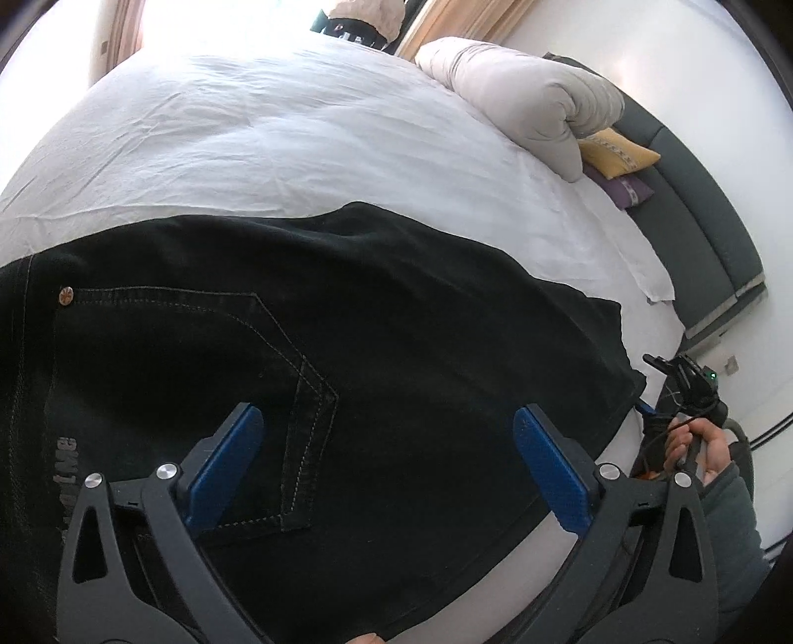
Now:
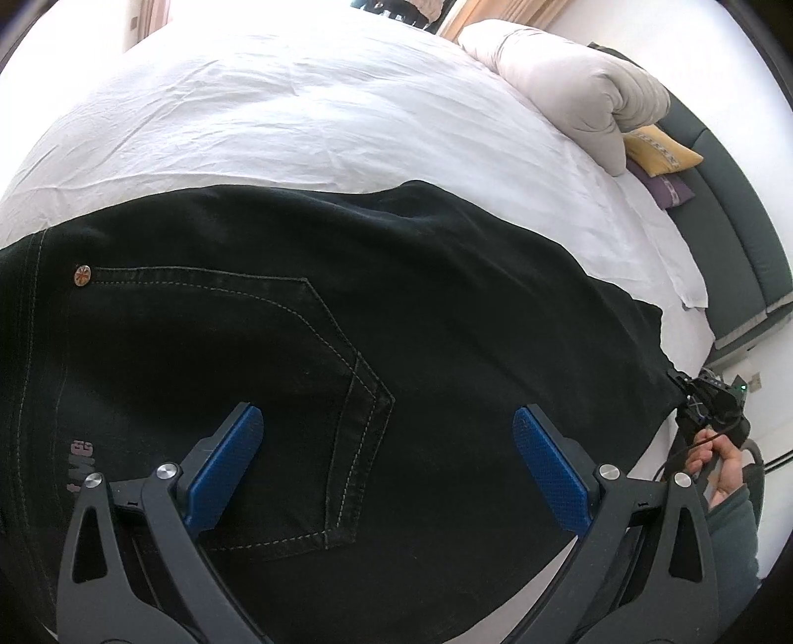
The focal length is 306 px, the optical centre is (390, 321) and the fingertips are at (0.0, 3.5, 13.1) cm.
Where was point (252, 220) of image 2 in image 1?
[209, 242]
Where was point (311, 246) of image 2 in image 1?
[259, 262]
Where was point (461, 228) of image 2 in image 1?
[399, 243]
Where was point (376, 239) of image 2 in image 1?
[316, 253]
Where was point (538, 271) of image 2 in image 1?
[480, 277]
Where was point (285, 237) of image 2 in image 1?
[237, 255]
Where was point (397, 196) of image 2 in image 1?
[338, 217]
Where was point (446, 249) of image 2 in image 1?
[385, 263]
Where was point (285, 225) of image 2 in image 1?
[237, 245]
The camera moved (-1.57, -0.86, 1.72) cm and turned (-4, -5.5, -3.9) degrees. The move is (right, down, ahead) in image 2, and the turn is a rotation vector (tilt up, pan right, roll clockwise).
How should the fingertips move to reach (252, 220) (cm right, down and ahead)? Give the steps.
In image 1: (209, 242)
Lens distortion: too large to triangulate
Depth ≈ 13.6 cm
Right of the camera ≈ -6.9 cm
Down from the camera ≈ -5.1 cm
Offset = (right, down, depth) - fingertips = (-6.9, -5.1, 13.6) - (0.0, 3.5, 13.1) = (-6.9, -8.6, 0.5) cm
Would closing now pinch that exact spot? no
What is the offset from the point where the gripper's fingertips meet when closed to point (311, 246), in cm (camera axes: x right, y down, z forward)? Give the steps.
In image 1: (259, 262)
Lens distortion: too large to triangulate
Depth ≈ 14.6 cm
Right of the camera ≈ -3.9 cm
Down from the camera ≈ -3.7 cm
Offset = (right, down, depth) - fingertips = (-3.9, -3.7, 14.6) - (0.0, 3.5, 13.1) = (-3.9, -7.2, 1.5) cm
Would closing now pinch that exact spot? no
